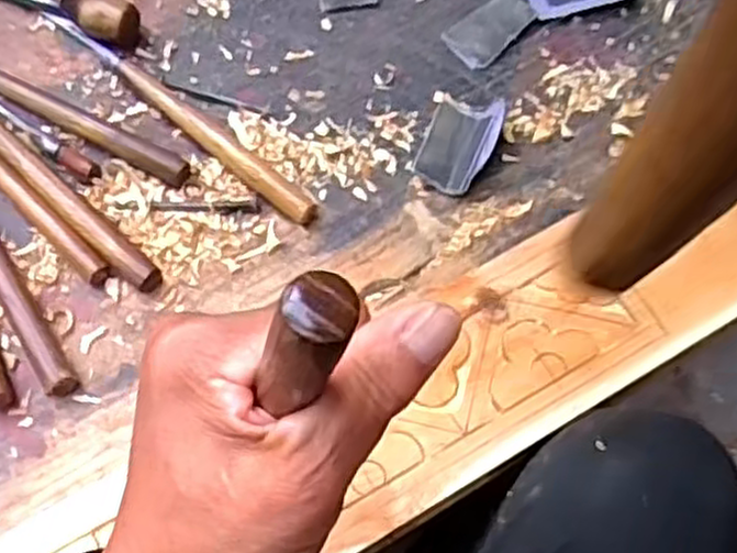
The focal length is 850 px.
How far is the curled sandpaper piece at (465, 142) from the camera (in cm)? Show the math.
Endpoints: (500, 99), (458, 197)
Actual size ≈ 6.6 cm
Apparent size = √((500 - 458)² + (197 - 99)²) = 107 px
Depth = focal length × actual size / apparent size = 850 × 6.6 / 107 = 52.4 cm
